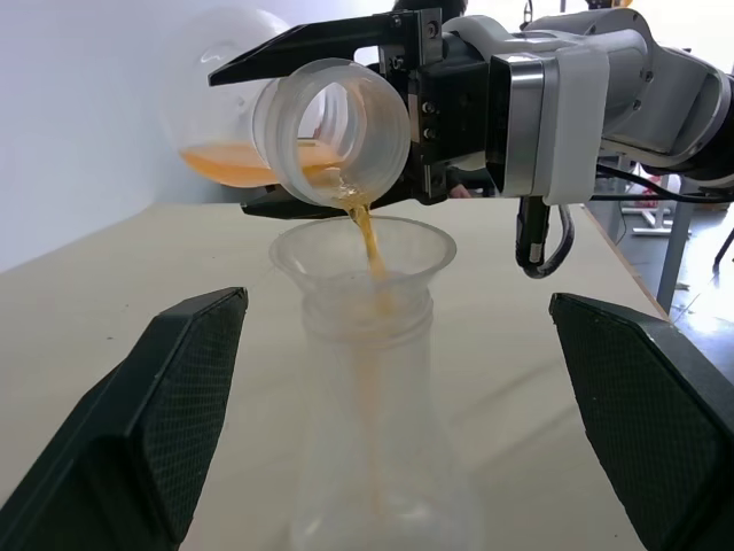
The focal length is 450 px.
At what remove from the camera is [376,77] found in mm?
142

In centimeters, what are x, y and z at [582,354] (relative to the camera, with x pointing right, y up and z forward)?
(4.3, -1.5, 8.9)

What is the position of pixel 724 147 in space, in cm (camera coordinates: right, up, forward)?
(20.0, 7.3, 25.0)

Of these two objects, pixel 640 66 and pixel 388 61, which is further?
pixel 640 66

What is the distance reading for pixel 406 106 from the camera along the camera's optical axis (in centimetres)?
15.6

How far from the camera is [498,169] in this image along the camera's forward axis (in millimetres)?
158

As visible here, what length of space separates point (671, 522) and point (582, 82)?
118 millimetres

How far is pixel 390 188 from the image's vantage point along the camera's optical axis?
0.572ft

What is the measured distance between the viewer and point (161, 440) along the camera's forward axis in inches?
2.40

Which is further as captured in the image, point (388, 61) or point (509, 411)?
point (509, 411)

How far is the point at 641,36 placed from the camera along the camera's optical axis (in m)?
0.208

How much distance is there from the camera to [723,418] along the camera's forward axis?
0.058m

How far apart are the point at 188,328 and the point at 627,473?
7.5 cm

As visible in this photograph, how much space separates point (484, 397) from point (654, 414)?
0.230m

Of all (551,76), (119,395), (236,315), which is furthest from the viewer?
(551,76)

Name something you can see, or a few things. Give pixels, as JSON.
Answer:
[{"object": "faint funnel", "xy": [361, 246]}]

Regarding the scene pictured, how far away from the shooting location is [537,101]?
0.455 feet
